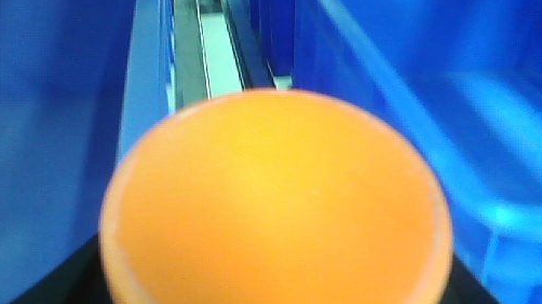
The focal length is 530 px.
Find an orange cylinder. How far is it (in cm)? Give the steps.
Position in the image: (276, 220)
Endpoints: (99, 240), (451, 240)
Apparent span = 451 − 99 = 352 px
True span ≈ 4.9 cm
Depth = focal length × true span / apparent span = 530 × 4.9 / 352 = 7.4 cm
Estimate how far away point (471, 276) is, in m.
0.089
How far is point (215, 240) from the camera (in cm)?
7.2
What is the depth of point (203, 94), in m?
0.570
